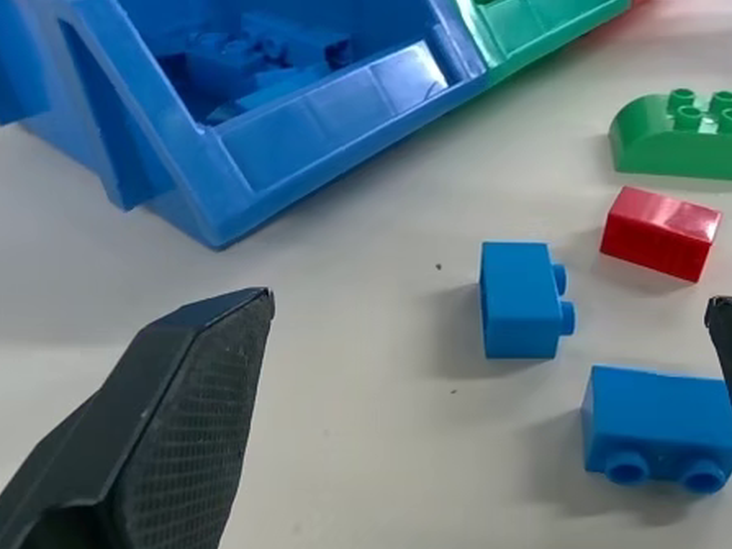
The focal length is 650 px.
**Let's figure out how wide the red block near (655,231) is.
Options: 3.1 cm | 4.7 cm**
3.1 cm

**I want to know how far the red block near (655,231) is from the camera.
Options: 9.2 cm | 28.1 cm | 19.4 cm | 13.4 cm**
19.4 cm

